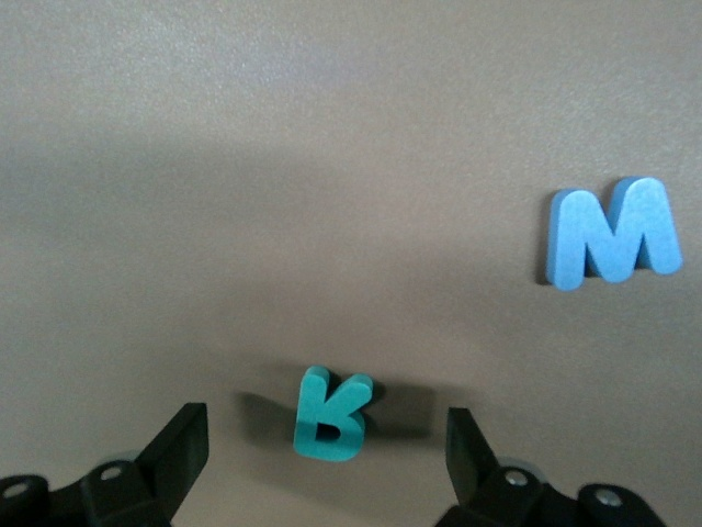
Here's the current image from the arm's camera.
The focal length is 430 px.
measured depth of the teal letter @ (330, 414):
6in
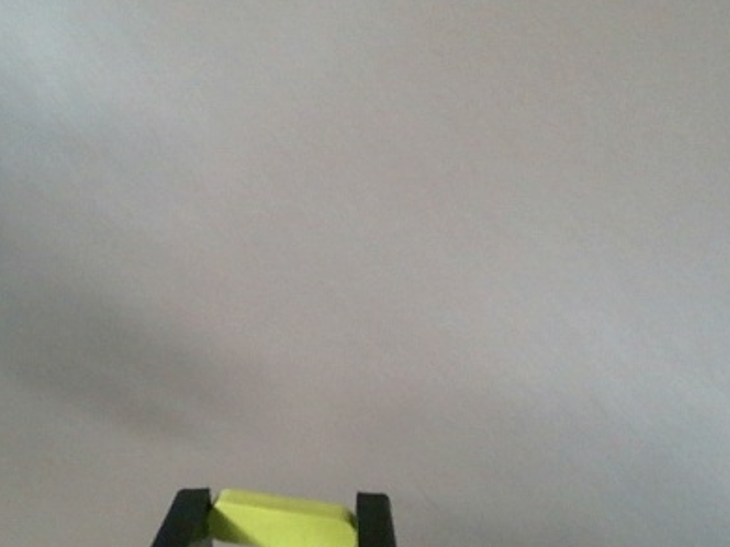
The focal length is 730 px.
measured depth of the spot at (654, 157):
11in
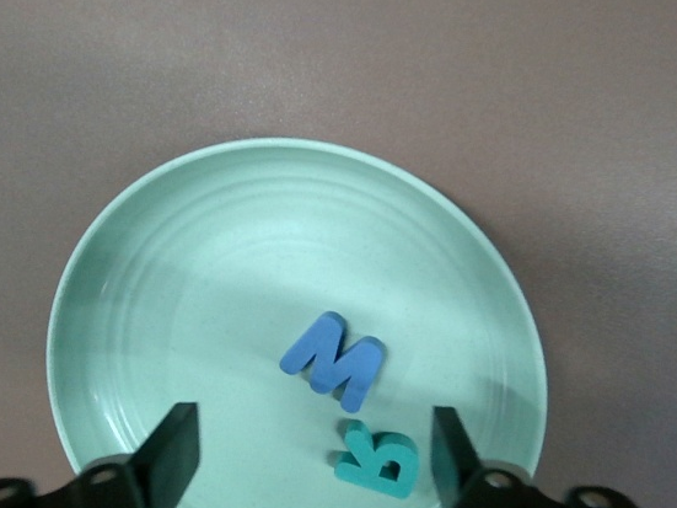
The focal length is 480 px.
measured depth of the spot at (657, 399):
8in
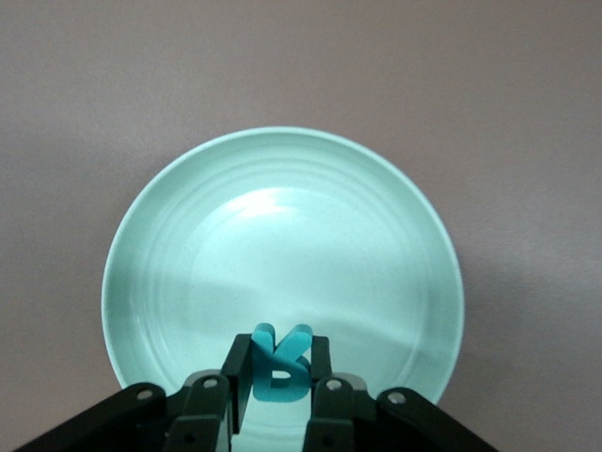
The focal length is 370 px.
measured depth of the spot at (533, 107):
9in
